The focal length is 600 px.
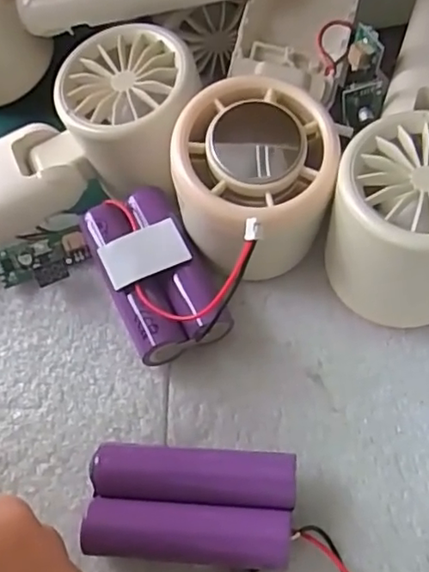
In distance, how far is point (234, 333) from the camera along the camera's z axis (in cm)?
22.6

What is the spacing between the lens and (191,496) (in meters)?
0.188

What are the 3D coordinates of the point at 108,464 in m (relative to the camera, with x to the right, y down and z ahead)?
(-0.035, 0.059, 0.194)

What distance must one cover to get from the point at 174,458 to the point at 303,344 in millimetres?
66

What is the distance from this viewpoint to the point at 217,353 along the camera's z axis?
224 mm

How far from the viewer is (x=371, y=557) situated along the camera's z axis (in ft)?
0.607

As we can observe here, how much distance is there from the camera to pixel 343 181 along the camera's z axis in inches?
7.47

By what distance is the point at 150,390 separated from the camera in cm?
21.9

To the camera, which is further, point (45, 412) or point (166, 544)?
point (45, 412)

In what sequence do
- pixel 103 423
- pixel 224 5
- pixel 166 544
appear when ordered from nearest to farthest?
pixel 166 544
pixel 103 423
pixel 224 5

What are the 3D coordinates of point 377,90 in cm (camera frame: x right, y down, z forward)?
(6.0, -7.0, 22.1)

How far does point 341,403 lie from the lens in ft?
0.692

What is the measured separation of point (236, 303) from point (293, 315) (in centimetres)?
2.3

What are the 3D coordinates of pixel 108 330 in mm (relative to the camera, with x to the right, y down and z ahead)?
(-40, 18, 233)

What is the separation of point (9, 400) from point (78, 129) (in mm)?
103

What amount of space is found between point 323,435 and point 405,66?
14.2cm

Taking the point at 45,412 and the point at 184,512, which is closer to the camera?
the point at 184,512

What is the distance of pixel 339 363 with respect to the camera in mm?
219

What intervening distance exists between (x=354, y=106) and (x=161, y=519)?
162 mm

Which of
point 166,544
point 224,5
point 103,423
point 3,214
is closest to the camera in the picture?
point 166,544

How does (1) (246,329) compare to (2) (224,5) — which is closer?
(1) (246,329)

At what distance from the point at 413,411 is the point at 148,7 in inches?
7.48

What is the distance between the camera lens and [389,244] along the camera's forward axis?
177mm
